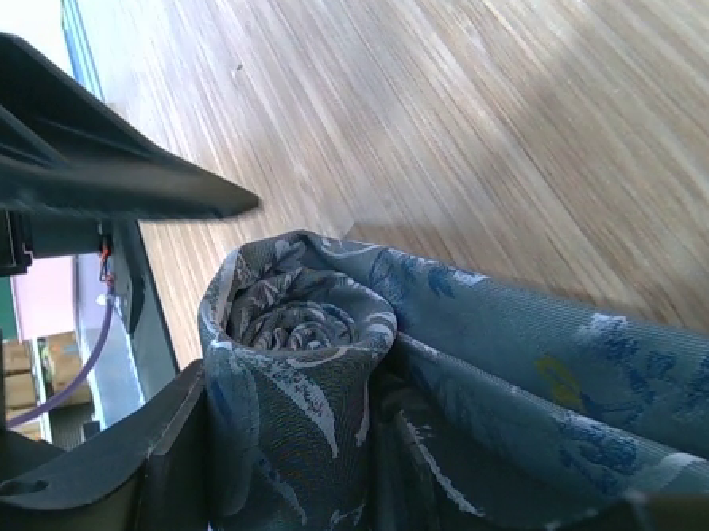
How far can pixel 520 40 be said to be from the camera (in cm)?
10.7

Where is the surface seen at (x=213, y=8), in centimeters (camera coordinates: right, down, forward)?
(-5.4, -9.8, 23.8)

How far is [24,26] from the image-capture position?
645mm

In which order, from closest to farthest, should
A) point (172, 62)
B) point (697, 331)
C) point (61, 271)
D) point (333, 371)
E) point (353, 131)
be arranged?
point (697, 331) → point (333, 371) → point (353, 131) → point (172, 62) → point (61, 271)

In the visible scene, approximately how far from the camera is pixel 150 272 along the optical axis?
0.412 meters

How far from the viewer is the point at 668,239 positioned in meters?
0.088

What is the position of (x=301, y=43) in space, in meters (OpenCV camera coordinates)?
(-0.015, -0.062, 0.177)

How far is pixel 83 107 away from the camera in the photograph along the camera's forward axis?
5.42 inches

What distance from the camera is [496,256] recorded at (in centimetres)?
11.7

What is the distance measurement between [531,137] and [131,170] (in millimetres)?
75

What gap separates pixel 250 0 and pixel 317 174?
71 millimetres

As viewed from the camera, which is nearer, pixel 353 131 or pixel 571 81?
pixel 571 81

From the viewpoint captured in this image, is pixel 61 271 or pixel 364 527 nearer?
pixel 364 527

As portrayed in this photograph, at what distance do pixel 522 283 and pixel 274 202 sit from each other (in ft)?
0.372

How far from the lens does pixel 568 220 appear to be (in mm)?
102

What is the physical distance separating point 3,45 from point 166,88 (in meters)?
0.180

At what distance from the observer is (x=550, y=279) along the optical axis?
107 millimetres
